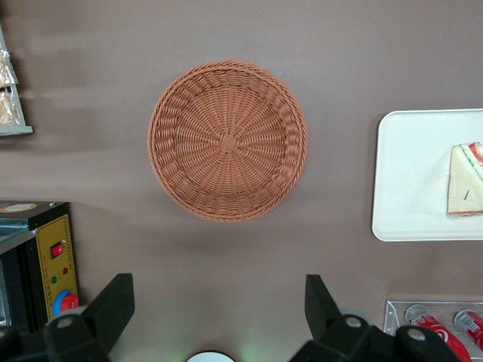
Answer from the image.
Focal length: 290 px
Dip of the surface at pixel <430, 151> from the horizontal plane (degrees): 0 degrees
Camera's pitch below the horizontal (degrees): 79 degrees
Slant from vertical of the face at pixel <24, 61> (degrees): 90 degrees
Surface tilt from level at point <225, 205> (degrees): 50 degrees
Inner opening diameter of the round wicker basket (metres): 0.27 m
